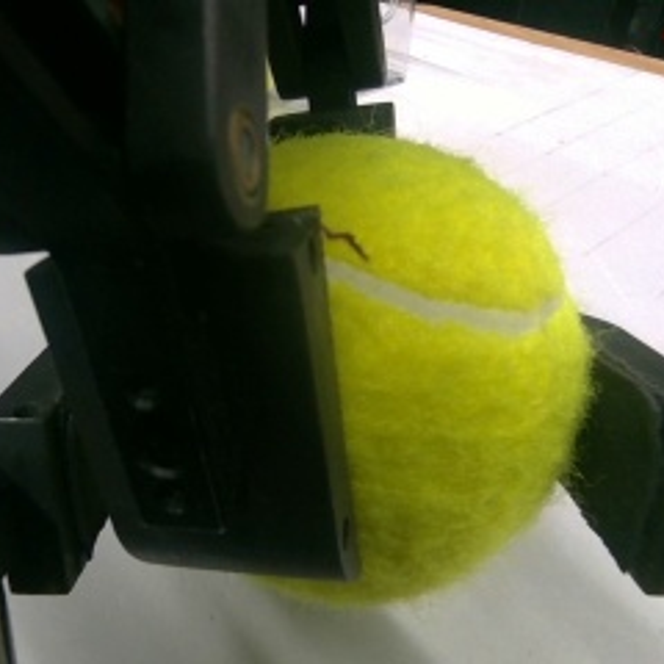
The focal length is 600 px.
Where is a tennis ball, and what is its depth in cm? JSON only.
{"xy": [460, 341], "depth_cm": 6.5}
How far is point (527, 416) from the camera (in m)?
0.069
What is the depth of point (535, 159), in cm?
29.1
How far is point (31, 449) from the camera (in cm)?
6.9
